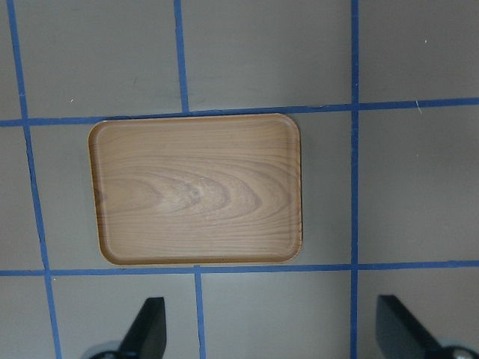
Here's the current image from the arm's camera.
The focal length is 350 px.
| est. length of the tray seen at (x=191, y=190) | 12.3 inches. |
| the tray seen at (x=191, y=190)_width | 8.8 inches. |
